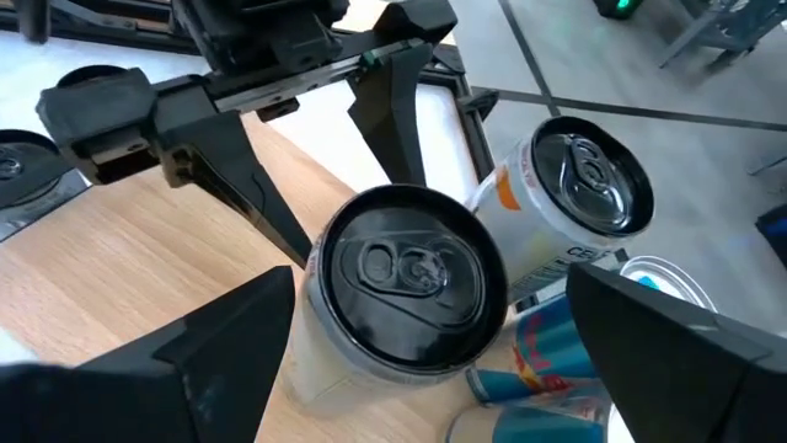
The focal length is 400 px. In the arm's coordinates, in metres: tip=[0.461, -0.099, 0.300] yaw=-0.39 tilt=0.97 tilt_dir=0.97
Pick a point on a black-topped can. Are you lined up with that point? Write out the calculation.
Black-topped can: pixel (412, 277)
Spot straight below the gripper: (430, 288)
Gap right in the picture ~ -0.004 m
Gap up in the picture ~ 0.003 m
Picture right, in the arm's axes = (cos(yaw), sin(yaw)) = (cos(-0.39), sin(-0.39)) = (0.925, -0.380)
Picture up, in the arm's axes = (-sin(yaw), cos(yaw)) = (0.380, 0.925)
Move = gap right * picture right + gap up * picture up = -0.004 * (0.925, -0.380) + 0.003 * (0.380, 0.925) = (-0.003, 0.004) m
Target = tip + move = (0.461, -0.099) + (-0.003, 0.004) = (0.458, -0.095) m
Length of the move = sqrt((-0.003)**2 + 0.004**2) = 0.005 m
Lined up (within 0.02 m)? 0.005 < 0.02, so yes
